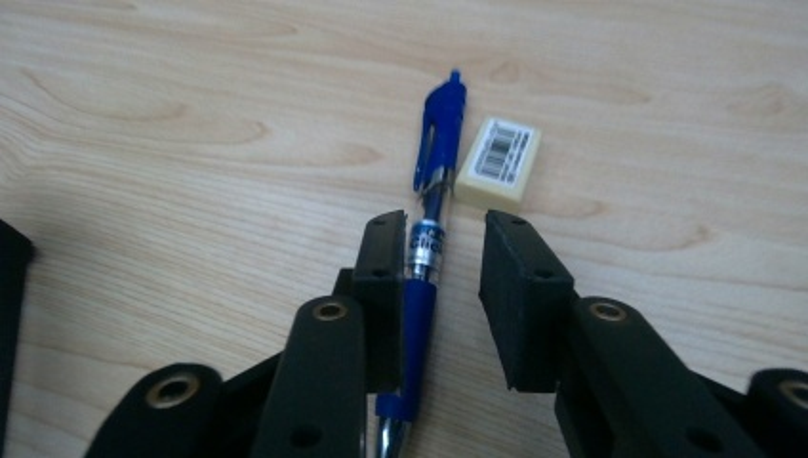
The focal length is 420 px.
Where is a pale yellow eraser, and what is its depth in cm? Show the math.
Location: (498, 166)
Opposite edges: (467, 155), (529, 174)
Size in pixels = sqrt((529 - 467)^2 + (174 - 155)^2) = 65 px
Physical size: about 2.2 cm
Distance from the camera = focal length * physical size / size in pixels = 420 * 2.2 / 65 = 14.2 cm
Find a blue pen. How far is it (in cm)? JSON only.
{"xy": [397, 405], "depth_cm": 9.5}
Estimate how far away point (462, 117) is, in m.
0.160
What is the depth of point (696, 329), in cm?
12.2
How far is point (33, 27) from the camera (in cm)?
22.0
